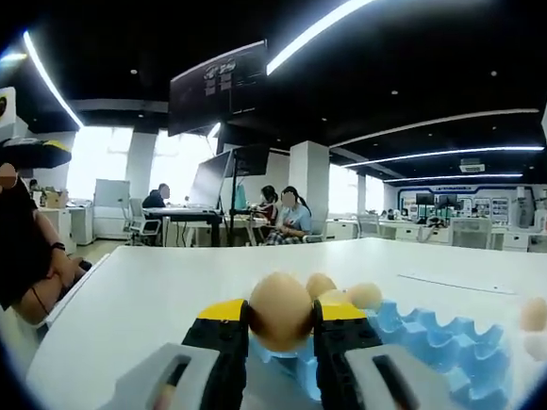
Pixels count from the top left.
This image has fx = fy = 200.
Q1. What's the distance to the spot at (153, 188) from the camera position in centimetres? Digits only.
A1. 397

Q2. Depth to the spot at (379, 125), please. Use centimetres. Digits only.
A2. 334

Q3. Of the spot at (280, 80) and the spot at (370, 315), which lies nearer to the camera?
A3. spot at (370, 315)

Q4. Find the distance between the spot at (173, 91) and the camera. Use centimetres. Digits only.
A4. 87

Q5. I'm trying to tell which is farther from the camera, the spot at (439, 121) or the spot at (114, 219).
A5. spot at (114, 219)

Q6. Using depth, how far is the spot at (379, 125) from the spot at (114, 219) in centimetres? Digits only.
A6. 597

